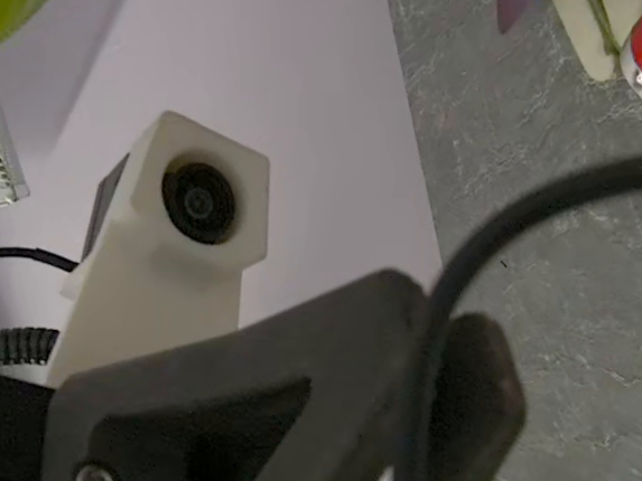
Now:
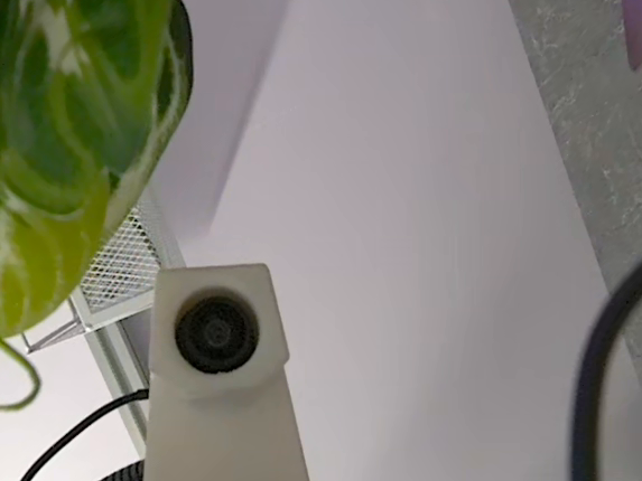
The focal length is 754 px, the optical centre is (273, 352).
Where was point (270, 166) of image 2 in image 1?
[128, 90]
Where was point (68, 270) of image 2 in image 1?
out of view
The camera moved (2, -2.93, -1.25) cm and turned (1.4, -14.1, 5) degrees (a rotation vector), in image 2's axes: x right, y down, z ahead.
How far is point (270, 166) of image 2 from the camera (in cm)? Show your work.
Same point in image 1: (128, 90)
Lens distortion: small, but non-square pixels can throw off triangulation
Depth ≈ 60.8 cm
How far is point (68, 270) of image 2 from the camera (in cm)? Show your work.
Same point in image 1: out of view, so can't triangulate
Depth ≈ 13.9 cm
